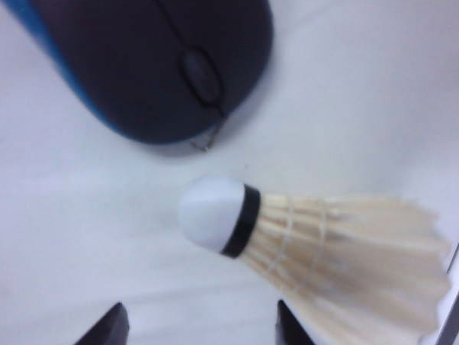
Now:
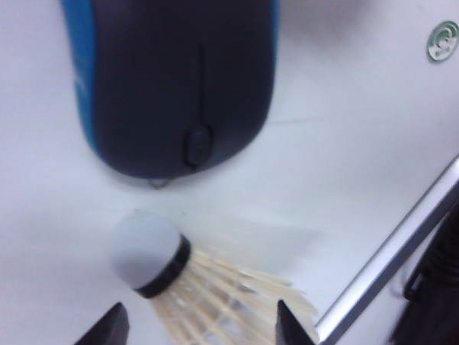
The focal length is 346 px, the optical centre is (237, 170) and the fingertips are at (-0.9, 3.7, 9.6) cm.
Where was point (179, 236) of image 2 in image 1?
[243, 188]
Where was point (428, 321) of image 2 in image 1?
out of view
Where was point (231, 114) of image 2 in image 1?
[220, 26]
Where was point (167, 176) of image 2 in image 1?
[201, 131]
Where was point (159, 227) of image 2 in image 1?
[219, 185]
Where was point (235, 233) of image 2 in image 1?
[310, 167]
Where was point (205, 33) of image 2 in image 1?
out of view
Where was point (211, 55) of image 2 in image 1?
out of view
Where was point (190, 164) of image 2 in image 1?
[208, 103]
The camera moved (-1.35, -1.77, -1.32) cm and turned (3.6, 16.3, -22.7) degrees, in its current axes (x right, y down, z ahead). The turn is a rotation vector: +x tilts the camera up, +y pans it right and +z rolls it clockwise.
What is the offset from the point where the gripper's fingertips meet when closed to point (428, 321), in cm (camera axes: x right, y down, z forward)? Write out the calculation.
Same point in image 1: out of view, so can't triangulate
Estimated depth ~ 25.4 cm
Right of the camera = (x - centre x) * depth / focal length = (428 - 237) * 25.4 / 346 = 14.0 cm
Down from the camera = (y - centre y) * depth / focal length = (321 - 170) * 25.4 / 346 = 11.1 cm
Offset = (right, down, depth) - fingertips = (14.0, 11.1, 25.4) - (-0.9, 3.7, 9.6) = (14.9, 7.4, 15.8) cm
Would the fingertips close on that exact spot? no
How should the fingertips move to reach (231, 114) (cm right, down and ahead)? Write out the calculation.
Same point in image 1: (220, 26)
Lens distortion: small
With the camera's turn undone = (220, 26) rotated by (-3.6, -16.3, 22.7) degrees = (176, 32)
Disparity in y = 32 - 114 = -82 px
Pixels from centre = 32 - 170 = -138 px
Depth = (focal length * move down - pixels from centre * move ahead) / disparity = (346 * (-1.77) - (-138) * (-1.32)) / (-82) = (-612.42 - 182.16) / (-82) = -794.58 / (-82) = 9.7 cm
Right of the camera = (x - centre x) * depth / focal length = (231 - 237) * 9.7 / 346 = -0.2 cm
Down from the camera = (y - centre y) * depth / focal length = (114 - 170) * 9.7 / 346 = -1.6 cm
Offset = (right, down, depth) - fingertips = (-0.2, -1.6, 9.7) - (-0.9, 3.7, 9.6) = (0.7, -5.3, 0.1) cm
Would the fingertips close on that exact spot? no
